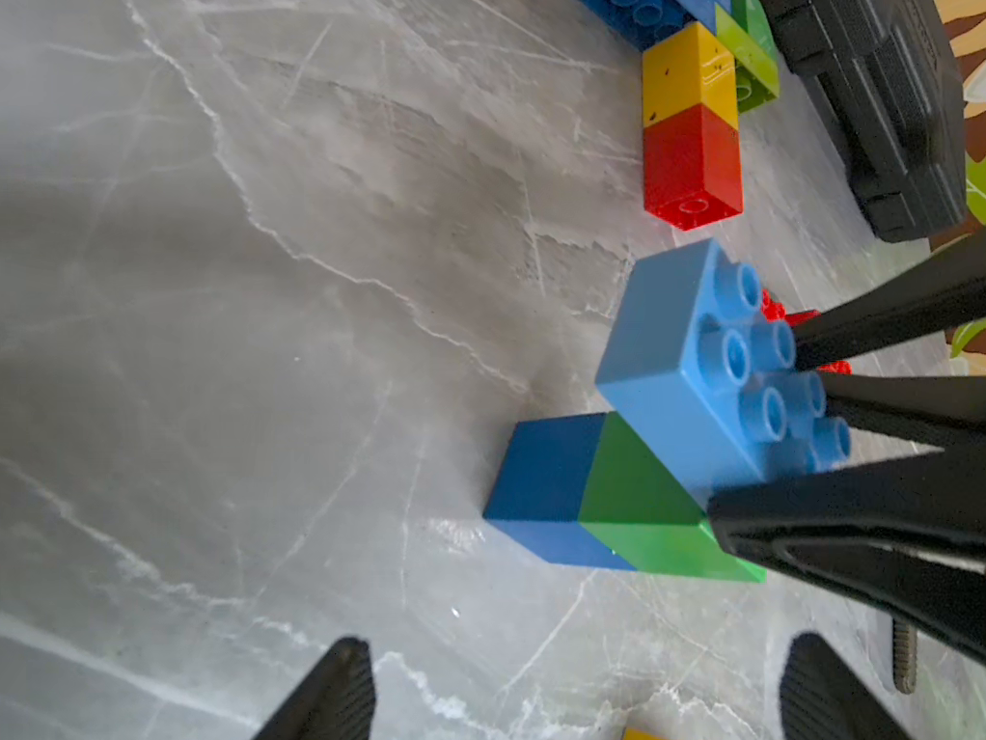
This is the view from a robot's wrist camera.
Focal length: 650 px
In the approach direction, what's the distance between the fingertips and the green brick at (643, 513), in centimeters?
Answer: 5.8
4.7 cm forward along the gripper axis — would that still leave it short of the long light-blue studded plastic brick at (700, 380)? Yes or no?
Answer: no
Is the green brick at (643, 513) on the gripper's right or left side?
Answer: right
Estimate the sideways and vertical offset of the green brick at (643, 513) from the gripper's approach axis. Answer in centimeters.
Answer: 1.6 right, 2.5 down
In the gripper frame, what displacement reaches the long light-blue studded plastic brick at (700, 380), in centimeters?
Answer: 2.1 right, 2.7 up, 3.3 forward
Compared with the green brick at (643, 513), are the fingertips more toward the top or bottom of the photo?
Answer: bottom
